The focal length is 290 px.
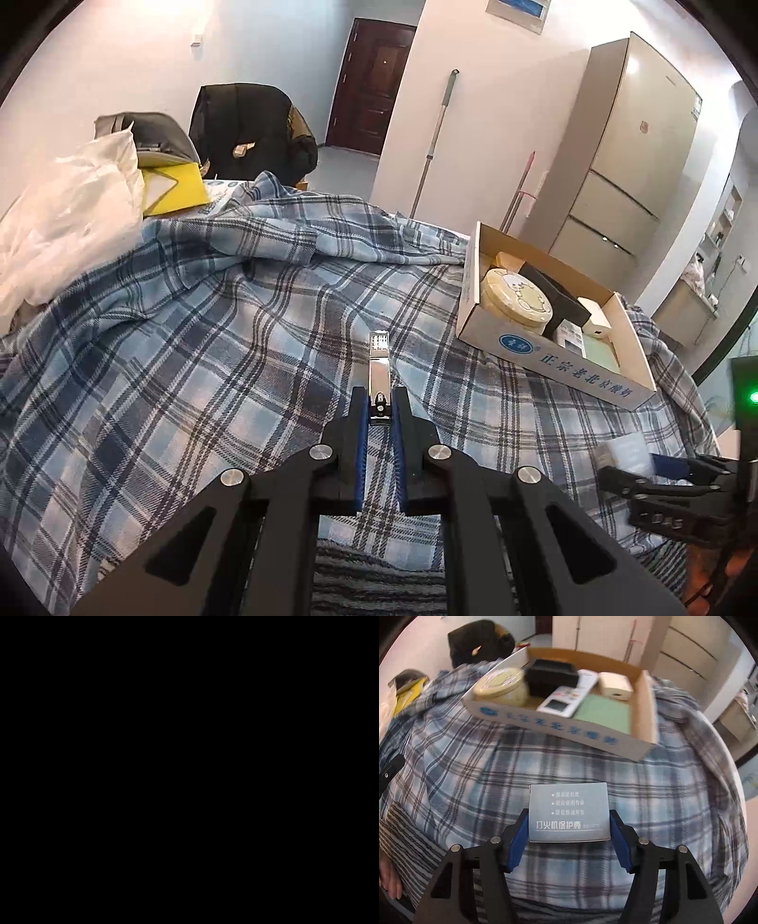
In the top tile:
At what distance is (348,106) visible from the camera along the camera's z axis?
327.2cm

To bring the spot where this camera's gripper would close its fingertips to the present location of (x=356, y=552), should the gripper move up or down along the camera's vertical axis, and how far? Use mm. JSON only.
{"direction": "down", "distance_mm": 69}

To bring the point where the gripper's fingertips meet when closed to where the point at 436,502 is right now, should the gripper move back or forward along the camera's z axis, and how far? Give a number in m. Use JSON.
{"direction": "back", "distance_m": 0.065}

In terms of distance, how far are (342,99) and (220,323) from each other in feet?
14.32

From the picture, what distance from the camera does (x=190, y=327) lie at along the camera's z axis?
0.588ft

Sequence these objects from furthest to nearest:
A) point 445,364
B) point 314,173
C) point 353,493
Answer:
point 314,173
point 445,364
point 353,493

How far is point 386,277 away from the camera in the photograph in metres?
0.28

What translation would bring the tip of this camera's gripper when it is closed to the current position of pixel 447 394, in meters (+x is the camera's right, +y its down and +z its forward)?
(0.048, 0.017, 0.064)

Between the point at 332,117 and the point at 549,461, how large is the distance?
14.798 feet

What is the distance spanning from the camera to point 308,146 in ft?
3.79

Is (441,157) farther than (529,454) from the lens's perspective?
Yes

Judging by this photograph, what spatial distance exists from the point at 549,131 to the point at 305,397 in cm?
176.4

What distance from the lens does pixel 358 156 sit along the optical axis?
11.659 ft

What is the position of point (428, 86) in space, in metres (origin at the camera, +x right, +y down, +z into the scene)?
(0.265, -1.236, 1.155)

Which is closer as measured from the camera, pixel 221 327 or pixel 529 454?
pixel 529 454

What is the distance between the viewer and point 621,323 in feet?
0.95

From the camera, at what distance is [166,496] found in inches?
3.86

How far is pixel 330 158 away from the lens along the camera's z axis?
10.533 ft

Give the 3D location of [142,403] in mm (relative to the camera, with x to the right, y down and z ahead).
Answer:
(-143, 50, 128)

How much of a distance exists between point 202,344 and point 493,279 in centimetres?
22.7

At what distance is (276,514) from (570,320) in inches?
11.63

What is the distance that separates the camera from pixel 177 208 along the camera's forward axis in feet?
0.78

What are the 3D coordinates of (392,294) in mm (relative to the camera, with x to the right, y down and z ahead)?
(12, -23, 263)

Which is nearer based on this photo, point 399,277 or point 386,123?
point 399,277

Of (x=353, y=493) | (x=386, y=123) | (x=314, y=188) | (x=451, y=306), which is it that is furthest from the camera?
(x=386, y=123)

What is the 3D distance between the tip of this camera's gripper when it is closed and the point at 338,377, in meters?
0.06

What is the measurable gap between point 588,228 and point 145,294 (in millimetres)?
1478
